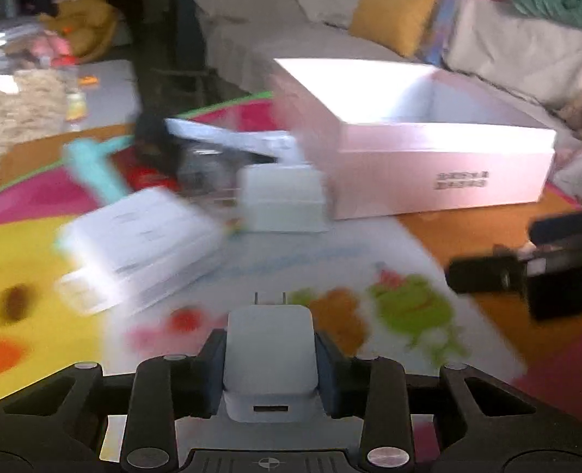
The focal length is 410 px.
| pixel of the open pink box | (440, 178) |
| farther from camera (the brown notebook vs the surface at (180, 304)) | brown notebook not visible |
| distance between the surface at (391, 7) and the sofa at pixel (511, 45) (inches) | 20.1 |
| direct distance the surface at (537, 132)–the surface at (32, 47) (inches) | 29.3 |
